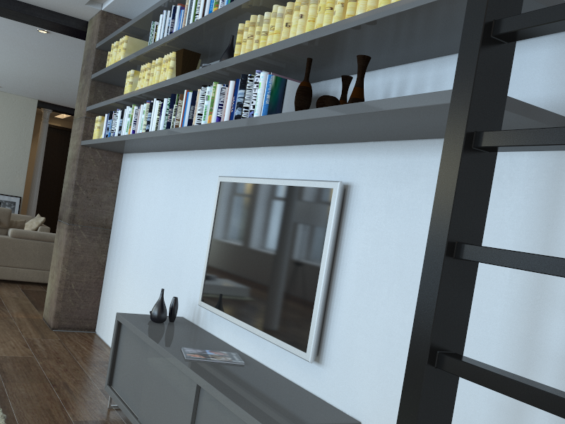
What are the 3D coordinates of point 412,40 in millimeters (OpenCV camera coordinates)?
(464, -613, 2268)

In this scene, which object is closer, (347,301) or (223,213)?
(347,301)

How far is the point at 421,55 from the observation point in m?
2.43

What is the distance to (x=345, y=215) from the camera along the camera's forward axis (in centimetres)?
278

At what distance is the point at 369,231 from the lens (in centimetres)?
261

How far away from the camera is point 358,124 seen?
232 centimetres

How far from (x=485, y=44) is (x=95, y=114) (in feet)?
16.2

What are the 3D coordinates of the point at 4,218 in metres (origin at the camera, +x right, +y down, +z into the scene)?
(-3.57, 0.09, 8.07)

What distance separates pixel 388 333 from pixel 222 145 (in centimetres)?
182

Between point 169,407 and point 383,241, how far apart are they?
1381 mm

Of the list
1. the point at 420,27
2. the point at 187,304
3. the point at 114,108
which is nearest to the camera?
the point at 420,27

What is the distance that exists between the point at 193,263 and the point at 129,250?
1.46 meters

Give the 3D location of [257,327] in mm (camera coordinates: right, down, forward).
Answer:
(-128, 590, 3181)

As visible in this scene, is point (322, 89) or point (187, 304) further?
point (187, 304)

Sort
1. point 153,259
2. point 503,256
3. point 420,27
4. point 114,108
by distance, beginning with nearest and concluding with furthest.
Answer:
1. point 503,256
2. point 420,27
3. point 153,259
4. point 114,108

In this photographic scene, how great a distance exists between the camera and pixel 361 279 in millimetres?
2607

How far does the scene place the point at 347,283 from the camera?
106 inches

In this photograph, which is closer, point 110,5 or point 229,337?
point 229,337

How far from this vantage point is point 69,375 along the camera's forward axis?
14.7 ft

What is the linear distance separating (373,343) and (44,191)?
14853 mm

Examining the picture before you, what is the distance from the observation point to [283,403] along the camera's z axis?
2567 mm

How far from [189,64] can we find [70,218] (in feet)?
8.14

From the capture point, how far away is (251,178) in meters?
3.47
